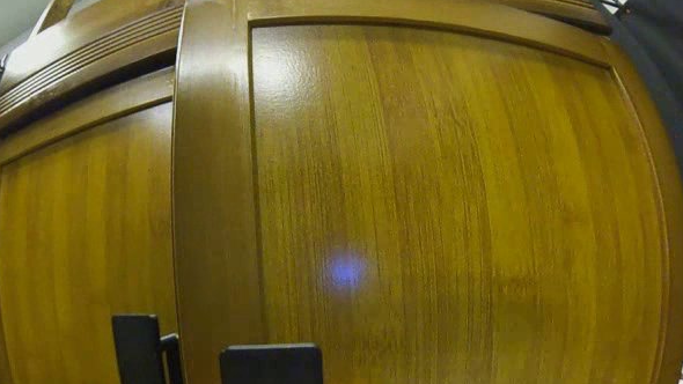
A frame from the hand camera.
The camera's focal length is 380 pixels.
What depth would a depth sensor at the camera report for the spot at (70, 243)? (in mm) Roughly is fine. 215 millimeters
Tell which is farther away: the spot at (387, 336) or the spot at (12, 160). The spot at (12, 160)
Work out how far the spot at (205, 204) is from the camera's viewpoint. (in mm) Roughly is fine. 167 millimeters
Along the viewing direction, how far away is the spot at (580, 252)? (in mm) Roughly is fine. 170 millimeters
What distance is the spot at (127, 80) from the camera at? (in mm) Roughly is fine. 243 millimeters
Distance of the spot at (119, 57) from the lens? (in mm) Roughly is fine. 239 millimeters
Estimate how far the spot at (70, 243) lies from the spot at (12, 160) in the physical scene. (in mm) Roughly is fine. 135 millimeters
